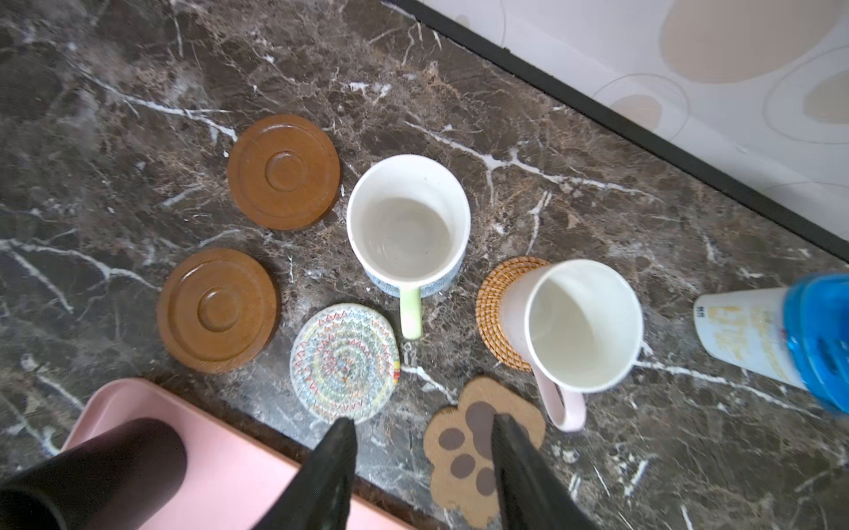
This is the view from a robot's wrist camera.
[request] Which half of the photo could you skip when looking for the brown saucer-like disc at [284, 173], left or right? Format: JSON
[reply] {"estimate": "right"}
[request] Seen from the camera, to align the gripper with the brown saucer-like disc, should I move the brown saucer-like disc right or left? Format: JSON
[reply] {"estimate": "right"}
[request] From the camera's view, if a tape measure were pulled out from the gripper to reach the black cylindrical mug, which way would it extend, left or right? Format: JSON
[reply] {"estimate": "left"}
[request] If the image were cropped to keep only x < width / 2, would the part of the pink rectangular tray at [240, 475] be cut out? Format: JSON
[reply] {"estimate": "no"}
[request] If the black cylindrical mug were slid straight up to the top edge of the photo, would it still be in the right half? Format: JSON
[reply] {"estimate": "no"}
[request] In standard image coordinates, where y grows downward, which of the brown saucer-like disc or the black cylindrical mug has the smaller y value? Format: JSON
[reply] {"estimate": "the brown saucer-like disc"}
